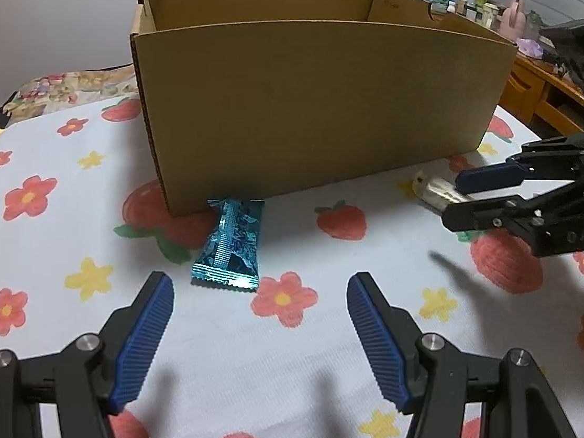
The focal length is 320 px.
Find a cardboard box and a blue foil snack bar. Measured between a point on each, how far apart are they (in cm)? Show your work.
Cardboard box: pixel (275, 83), depth ≈ 16.1 cm
Blue foil snack bar: pixel (226, 261), depth ≈ 17.5 cm
Difference across the image ≈ 9.8 cm
Depth difference = 17.5 - 16.1 = 1.4 cm
Total distance = √(difference across the image² + depth difference²) = √(9.8² + 1.4²) = 9.9 cm
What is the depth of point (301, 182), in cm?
22.5
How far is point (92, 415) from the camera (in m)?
0.047
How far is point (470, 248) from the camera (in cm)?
19.4
